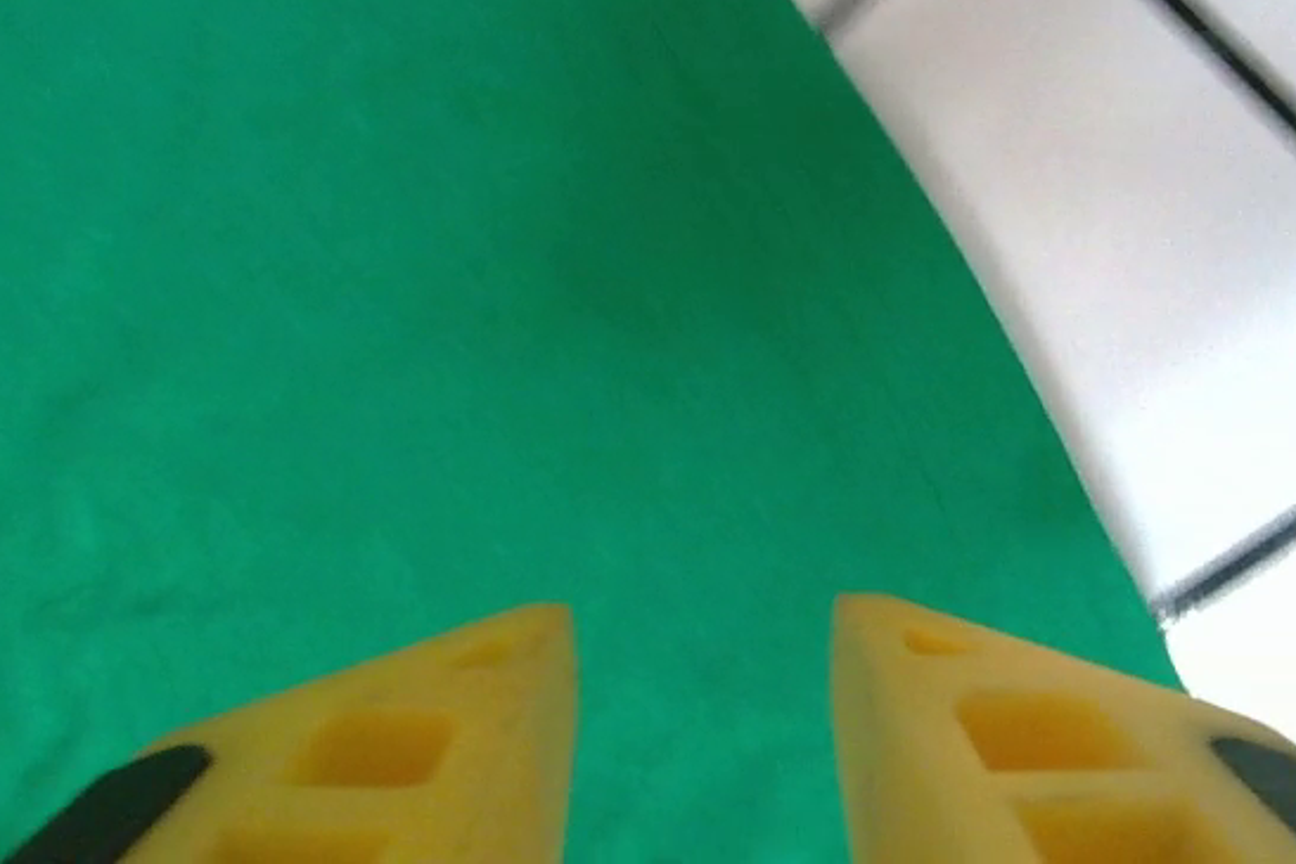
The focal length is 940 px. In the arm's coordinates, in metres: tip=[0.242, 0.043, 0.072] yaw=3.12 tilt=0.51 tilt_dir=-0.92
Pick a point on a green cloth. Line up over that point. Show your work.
Green cloth: pixel (432, 254)
Where the gripper would land: (822, 496)
Offset right in the picture ~ -0.070 m
Offset up in the picture ~ 0.040 m
Picture right, in the arm's axes = (cos(yaw), sin(yaw)) = (cos(3.12), sin(3.12)) = (-1.000, 0.022)
Picture up, in the arm's axes = (-sin(yaw), cos(yaw)) = (-0.022, -1.000)
Move = offset right * picture right + offset up * picture up = -0.070 * (-1.000, 0.022) + 0.040 * (-0.022, -1.000) = (0.069, -0.042) m
New position = tip + move = (0.242, 0.043) + (0.069, -0.042) = (0.311, 0.001) m
Length of the move = sqrt(0.069**2 + (-0.042)**2) = 0.081 m
Lined up to begin with (within 0.02 m)? 0.081 >= 0.02, so no
